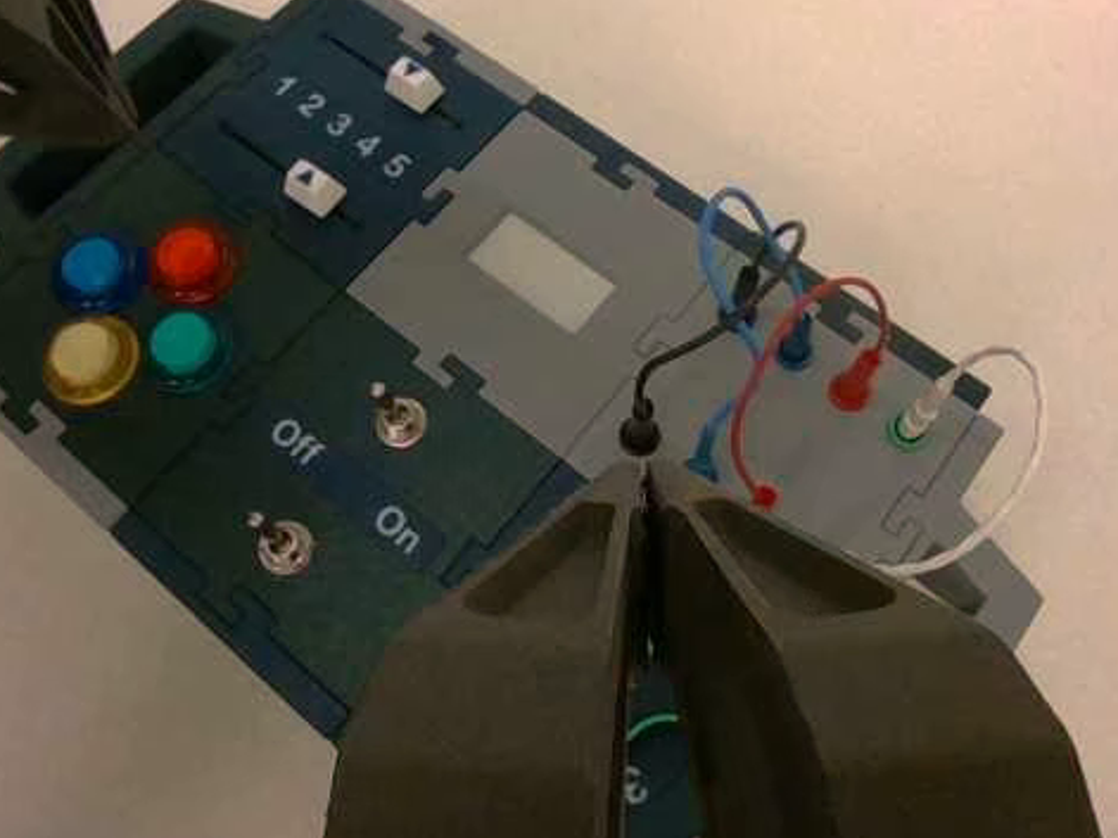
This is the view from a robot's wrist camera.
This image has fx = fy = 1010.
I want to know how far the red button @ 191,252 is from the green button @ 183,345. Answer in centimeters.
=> Somewhere around 3 cm.
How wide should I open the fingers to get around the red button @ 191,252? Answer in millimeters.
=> The red button @ 191,252: about 28 mm.
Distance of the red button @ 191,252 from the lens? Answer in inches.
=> About 14 in from the camera.
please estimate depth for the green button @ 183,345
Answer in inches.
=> Depth: 13 in.
